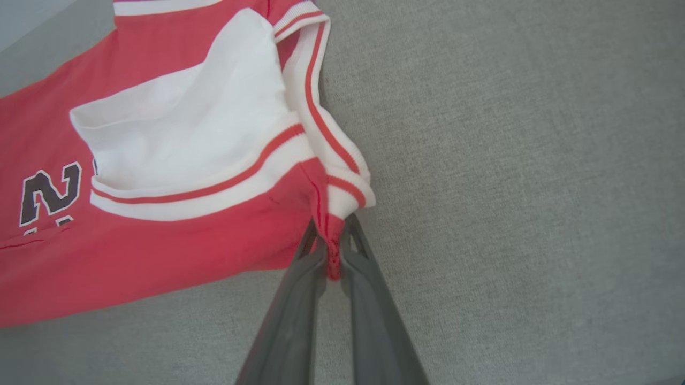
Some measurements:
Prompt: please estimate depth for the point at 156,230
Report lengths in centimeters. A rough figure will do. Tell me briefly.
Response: Looks like 18 cm.

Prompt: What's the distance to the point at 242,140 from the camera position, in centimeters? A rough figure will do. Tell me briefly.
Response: About 16 cm from the camera.

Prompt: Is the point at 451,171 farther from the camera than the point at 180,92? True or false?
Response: false

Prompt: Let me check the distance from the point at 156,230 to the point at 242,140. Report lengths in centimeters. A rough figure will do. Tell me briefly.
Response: Best guess: 9 cm.

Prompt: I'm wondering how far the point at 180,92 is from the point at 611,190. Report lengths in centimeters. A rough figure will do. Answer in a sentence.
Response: The distance is about 27 cm.

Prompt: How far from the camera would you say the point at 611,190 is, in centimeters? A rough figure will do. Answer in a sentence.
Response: It's about 13 cm away.

